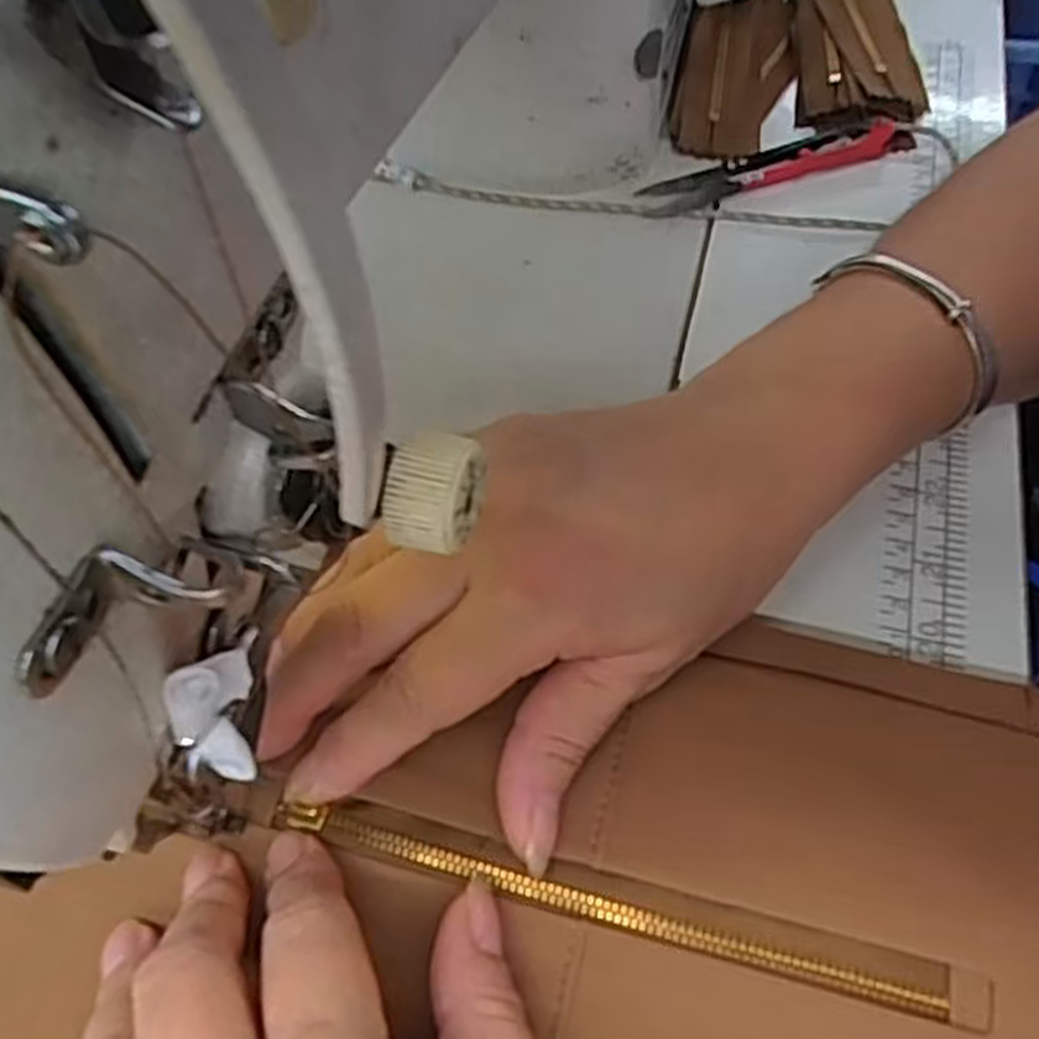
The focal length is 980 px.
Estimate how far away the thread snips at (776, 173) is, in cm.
40.4
